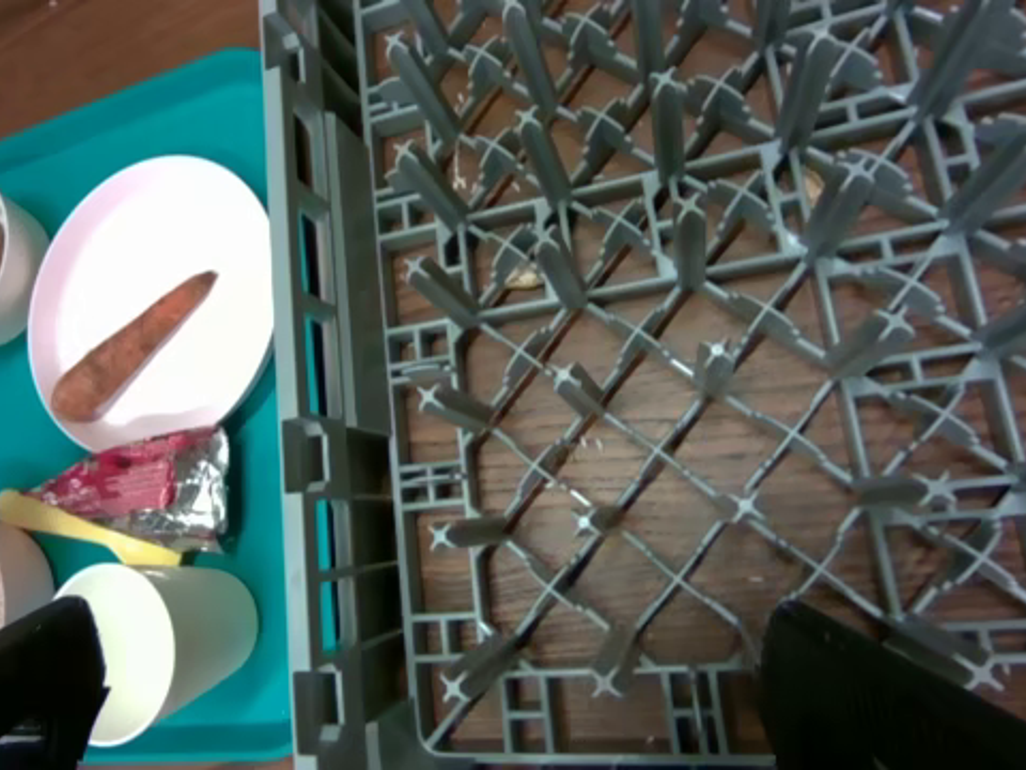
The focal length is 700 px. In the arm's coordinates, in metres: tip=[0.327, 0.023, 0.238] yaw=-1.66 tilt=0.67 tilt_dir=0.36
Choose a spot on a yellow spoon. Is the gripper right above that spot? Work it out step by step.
Yellow spoon: pixel (18, 510)
Where the gripper would land: (599, 542)
Offset right in the image ≈ -0.352 m
Offset up in the image ≈ 0.010 m
Image right, in the arm's axes = (cos(yaw), sin(yaw)) = (cos(-1.66), sin(-1.66)) = (-0.089, -0.996)
Image up, in the arm's axes = (-sin(yaw), cos(yaw)) = (0.996, -0.089)
Move = offset right × image right + offset up × image up = -0.352 × (-0.089, -0.996) + 0.010 × (0.996, -0.089) = (0.041, 0.350) m
New position = tip + move = (0.327, 0.023) + (0.041, 0.350) = (0.368, 0.373) m
Length of the move = √(0.041² + 0.350²) = 0.352 m
Lined up (within 0.02 m)? 0.352 ≥ 0.02, so no
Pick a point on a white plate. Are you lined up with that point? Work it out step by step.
White plate: pixel (169, 221)
Where the gripper would land: (599, 542)
Offset right in the image ≈ -0.254 m
Offset up in the image ≈ 0.188 m
Image right, in the arm's axes = (cos(yaw), sin(yaw)) = (cos(-1.66), sin(-1.66)) = (-0.089, -0.996)
Image up, in the arm's axes = (-sin(yaw), cos(yaw)) = (0.996, -0.089)
Move = offset right × image right + offset up × image up = -0.254 × (-0.089, -0.996) + 0.188 × (0.996, -0.089) = (0.210, 0.236) m
New position = tip + move = (0.327, 0.023) + (0.210, 0.236) = (0.537, 0.259) m
Length of the move = √(0.210² + 0.236²) = 0.316 m
Lined up (within 0.02 m)? 0.316 ≥ 0.02, so no
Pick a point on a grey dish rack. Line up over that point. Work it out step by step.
Grey dish rack: pixel (853, 167)
Where the gripper would land: (599, 542)
Offset right in the image ≈ 0.094 m
Offset up in the image ≈ 0.127 m
Image right, in the arm's axes = (cos(yaw), sin(yaw)) = (cos(-1.66), sin(-1.66)) = (-0.089, -0.996)
Image up, in the arm's axes = (-sin(yaw), cos(yaw)) = (0.996, -0.089)
Move = offset right × image right + offset up × image up = 0.094 × (-0.089, -0.996) + 0.127 × (0.996, -0.089) = (0.118, -0.105) m
New position = tip + move = (0.327, 0.023) + (0.118, -0.105) = (0.445, -0.082) m
Length of the move = √(0.118² + (-0.105)²) = 0.158 m
Lined up already (within 0.02 m)? 0.158 ≥ 0.02, so no
